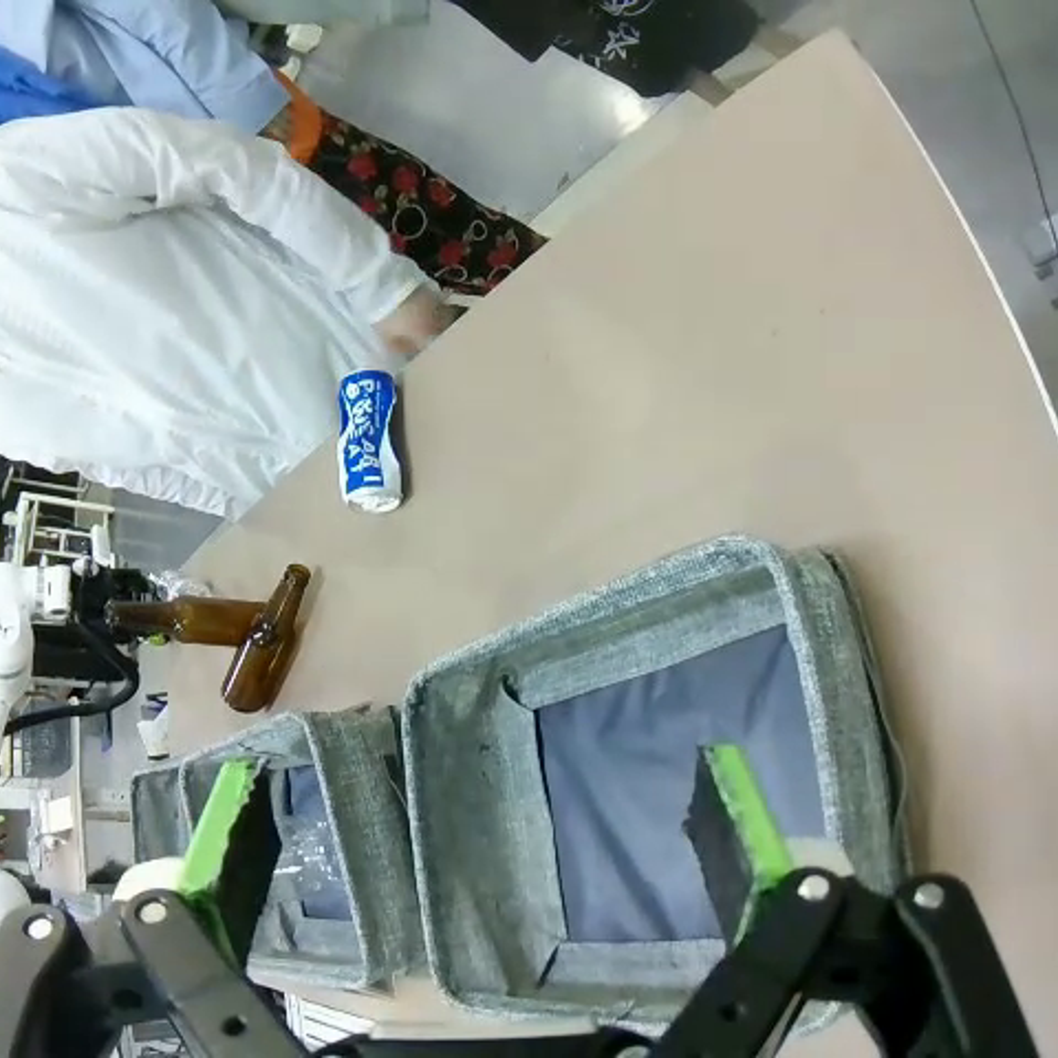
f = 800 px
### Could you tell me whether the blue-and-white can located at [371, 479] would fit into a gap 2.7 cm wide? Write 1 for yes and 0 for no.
0

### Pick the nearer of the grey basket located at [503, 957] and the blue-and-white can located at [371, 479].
the grey basket

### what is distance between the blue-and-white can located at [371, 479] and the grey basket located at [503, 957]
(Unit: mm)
~400 mm

